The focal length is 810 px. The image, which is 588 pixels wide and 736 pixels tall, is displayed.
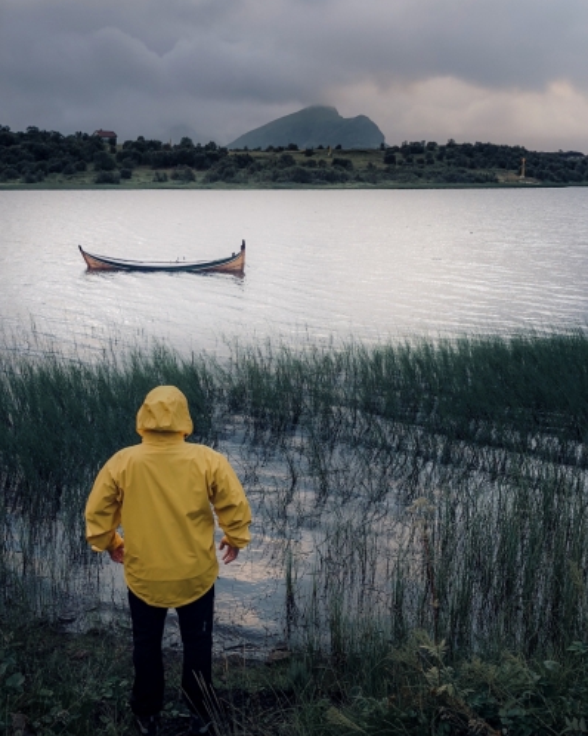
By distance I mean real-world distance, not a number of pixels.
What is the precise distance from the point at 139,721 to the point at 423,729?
182 centimetres

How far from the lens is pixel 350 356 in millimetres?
15417

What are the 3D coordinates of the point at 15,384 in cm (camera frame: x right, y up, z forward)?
(-393, -24, 1142)

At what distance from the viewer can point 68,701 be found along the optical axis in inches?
187

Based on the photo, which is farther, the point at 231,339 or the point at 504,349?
the point at 231,339

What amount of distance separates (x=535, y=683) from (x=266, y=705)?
6.44 ft

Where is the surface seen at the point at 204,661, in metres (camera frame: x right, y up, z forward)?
(-0.53, -1.73, 4.86)

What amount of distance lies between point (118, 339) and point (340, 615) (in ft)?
48.1

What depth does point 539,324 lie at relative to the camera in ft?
71.6

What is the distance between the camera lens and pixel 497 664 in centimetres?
480

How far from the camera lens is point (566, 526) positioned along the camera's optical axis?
22.7 ft

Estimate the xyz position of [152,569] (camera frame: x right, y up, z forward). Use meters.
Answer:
(-0.78, -1.11, 4.53)

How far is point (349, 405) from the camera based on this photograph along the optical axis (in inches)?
492

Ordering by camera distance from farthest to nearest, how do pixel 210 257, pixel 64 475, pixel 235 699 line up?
pixel 210 257 → pixel 64 475 → pixel 235 699

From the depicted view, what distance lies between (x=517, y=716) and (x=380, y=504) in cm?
525

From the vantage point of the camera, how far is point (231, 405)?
12724 millimetres

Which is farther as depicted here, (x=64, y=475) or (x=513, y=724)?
(x=64, y=475)

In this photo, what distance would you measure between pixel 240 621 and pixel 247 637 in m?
0.27

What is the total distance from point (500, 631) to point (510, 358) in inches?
341

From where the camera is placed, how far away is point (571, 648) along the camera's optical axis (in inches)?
151

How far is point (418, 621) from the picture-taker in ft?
19.7

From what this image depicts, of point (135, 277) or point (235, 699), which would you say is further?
point (135, 277)

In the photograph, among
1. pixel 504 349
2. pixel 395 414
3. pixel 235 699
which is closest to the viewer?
pixel 235 699
